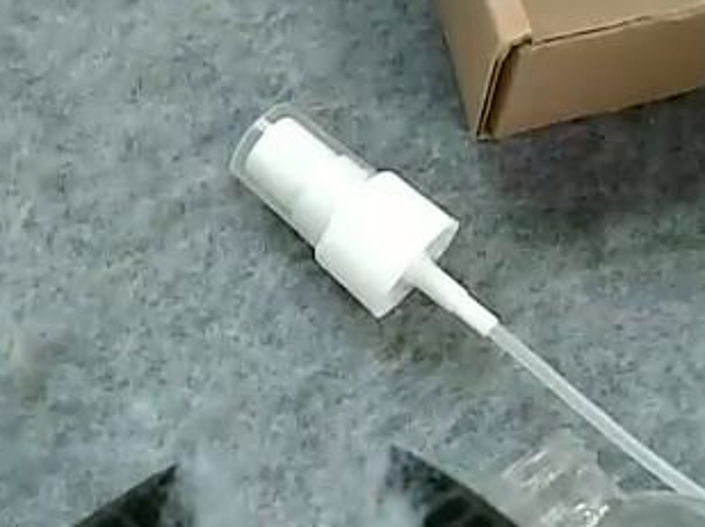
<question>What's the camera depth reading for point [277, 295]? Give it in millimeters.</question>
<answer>201</answer>
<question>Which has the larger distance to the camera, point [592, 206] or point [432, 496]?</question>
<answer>point [592, 206]</answer>
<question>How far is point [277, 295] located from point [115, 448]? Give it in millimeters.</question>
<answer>43</answer>
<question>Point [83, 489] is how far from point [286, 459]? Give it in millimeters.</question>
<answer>40</answer>
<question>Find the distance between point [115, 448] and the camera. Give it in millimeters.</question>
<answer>194</answer>
